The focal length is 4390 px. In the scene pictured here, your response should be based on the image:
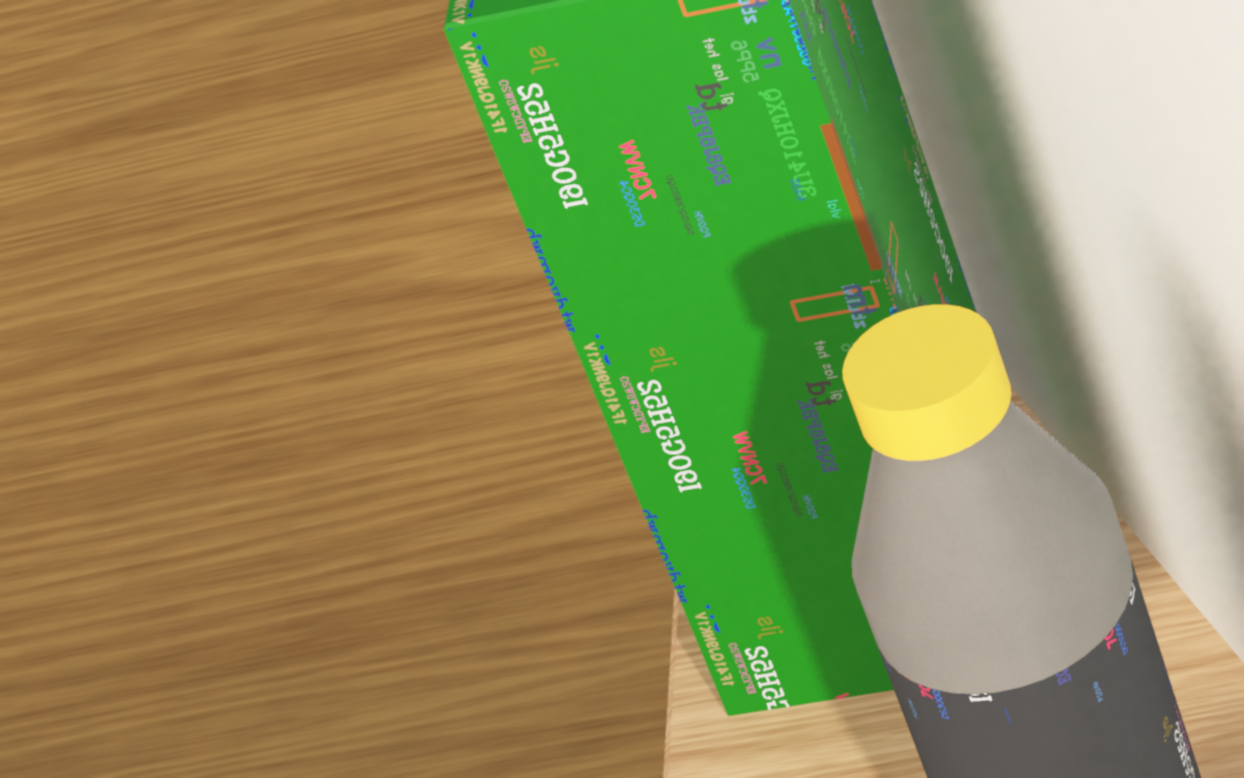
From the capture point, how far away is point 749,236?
922 mm

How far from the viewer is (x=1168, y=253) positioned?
86.8 cm

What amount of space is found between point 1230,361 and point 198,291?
63.59 inches

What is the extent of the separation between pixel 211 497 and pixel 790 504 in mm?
1348

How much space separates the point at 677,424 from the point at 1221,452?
0.406 ft

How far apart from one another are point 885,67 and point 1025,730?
173mm

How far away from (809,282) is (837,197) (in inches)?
0.95

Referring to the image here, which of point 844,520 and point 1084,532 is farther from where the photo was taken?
point 844,520

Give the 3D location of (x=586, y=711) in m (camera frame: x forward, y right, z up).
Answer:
(2.085, -0.017, -0.153)

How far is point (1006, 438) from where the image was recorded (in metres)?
0.84

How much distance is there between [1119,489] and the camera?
1.02 metres

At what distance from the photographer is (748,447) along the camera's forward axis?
37.88 inches

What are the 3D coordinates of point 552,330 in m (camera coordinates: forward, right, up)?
(2.313, -0.037, 0.031)

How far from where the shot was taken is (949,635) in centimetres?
85.1

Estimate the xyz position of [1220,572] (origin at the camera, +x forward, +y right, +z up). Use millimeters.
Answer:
(960, 131, -40)

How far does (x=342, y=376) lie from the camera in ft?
7.67

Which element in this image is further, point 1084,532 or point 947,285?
point 947,285

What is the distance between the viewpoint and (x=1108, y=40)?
0.83 metres

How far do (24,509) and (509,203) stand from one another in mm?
314

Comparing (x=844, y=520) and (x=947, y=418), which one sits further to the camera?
(x=844, y=520)

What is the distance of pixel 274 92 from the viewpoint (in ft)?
8.41
